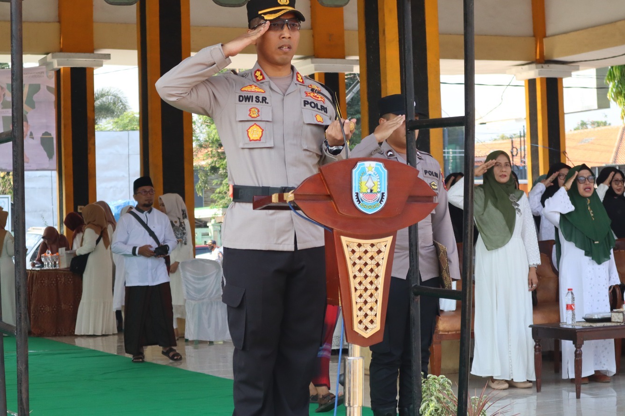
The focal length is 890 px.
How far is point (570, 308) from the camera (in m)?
6.62
